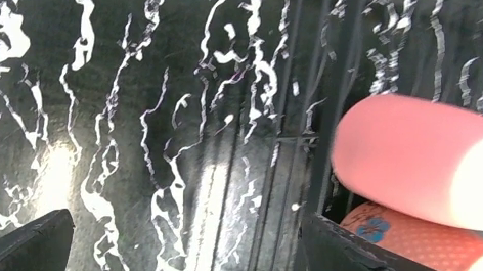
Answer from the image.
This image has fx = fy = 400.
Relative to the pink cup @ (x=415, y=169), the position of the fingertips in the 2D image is lower.
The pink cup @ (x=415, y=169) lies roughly 5.6 inches from the fingertips.
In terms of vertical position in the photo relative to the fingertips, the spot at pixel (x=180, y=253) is further down.
